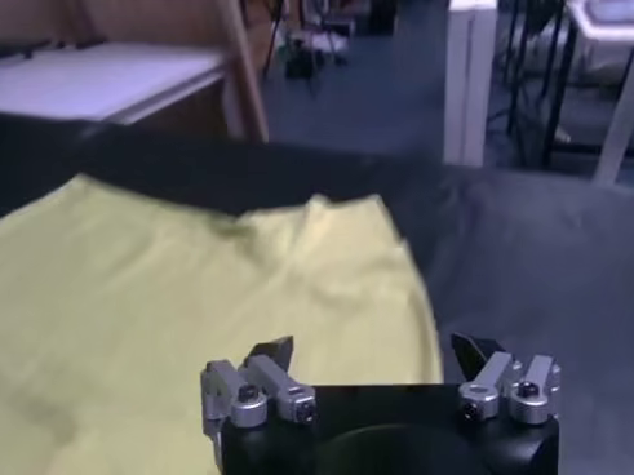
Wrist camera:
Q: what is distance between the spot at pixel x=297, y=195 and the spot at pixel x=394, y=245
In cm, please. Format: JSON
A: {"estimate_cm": 17.4}
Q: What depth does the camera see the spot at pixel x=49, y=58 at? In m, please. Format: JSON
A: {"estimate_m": 1.592}
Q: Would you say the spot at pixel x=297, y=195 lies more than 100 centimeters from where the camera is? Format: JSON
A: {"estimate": false}
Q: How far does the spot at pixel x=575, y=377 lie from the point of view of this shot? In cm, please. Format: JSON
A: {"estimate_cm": 30.6}
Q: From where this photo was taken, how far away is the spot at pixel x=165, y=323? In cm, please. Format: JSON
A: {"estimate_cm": 40.8}
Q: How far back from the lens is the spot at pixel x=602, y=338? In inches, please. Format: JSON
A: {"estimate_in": 13.0}
